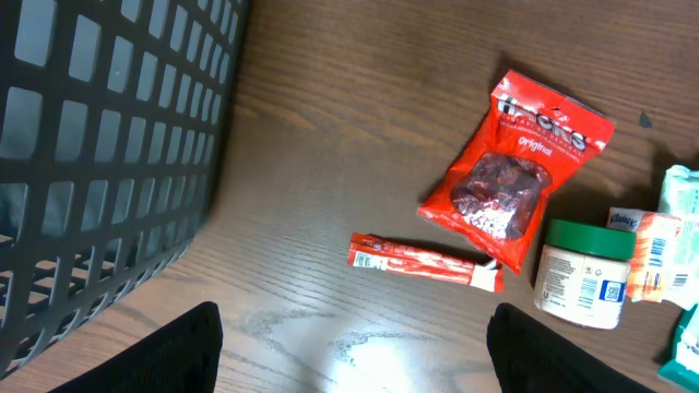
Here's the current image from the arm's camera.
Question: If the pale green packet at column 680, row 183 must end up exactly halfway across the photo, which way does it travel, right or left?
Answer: left

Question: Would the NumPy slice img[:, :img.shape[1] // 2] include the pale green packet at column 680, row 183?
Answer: no

